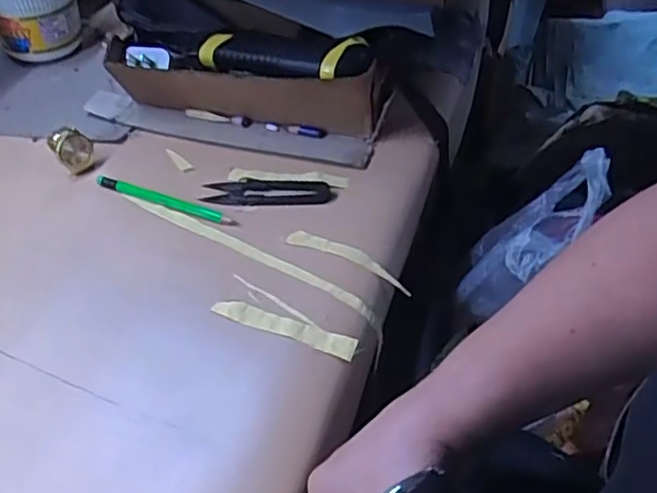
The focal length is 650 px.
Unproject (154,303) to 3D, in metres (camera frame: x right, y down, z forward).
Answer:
(-0.115, 0.037, 0.432)

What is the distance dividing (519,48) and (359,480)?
78.7 cm

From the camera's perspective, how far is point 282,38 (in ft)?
1.83

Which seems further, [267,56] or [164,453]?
[267,56]

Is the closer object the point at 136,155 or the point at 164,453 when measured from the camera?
the point at 164,453

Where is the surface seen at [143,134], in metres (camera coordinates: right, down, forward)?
(-0.154, -0.093, 0.545)

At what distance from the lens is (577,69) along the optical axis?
90.3 centimetres

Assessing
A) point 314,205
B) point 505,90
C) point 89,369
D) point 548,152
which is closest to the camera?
point 89,369

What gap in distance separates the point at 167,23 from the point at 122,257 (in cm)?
20.2

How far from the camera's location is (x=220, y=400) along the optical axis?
0.38 meters

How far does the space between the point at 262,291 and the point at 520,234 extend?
0.19 m

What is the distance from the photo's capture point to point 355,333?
0.41 metres

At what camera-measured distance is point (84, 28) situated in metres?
0.66

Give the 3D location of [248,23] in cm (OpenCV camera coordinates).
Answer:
(-6.7, -18.9, 55.4)

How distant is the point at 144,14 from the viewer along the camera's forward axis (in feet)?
1.75

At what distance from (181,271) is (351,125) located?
0.18 m

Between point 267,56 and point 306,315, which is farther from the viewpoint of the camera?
point 267,56

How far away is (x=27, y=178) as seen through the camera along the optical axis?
513mm

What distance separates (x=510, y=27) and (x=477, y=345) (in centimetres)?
68.9

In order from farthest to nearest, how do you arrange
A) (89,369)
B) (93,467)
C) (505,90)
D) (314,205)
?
(505,90) → (314,205) → (89,369) → (93,467)

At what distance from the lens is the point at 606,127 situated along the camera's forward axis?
50.8 cm

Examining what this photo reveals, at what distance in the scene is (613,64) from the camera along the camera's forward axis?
0.91 metres

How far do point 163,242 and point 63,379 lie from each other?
0.392 ft
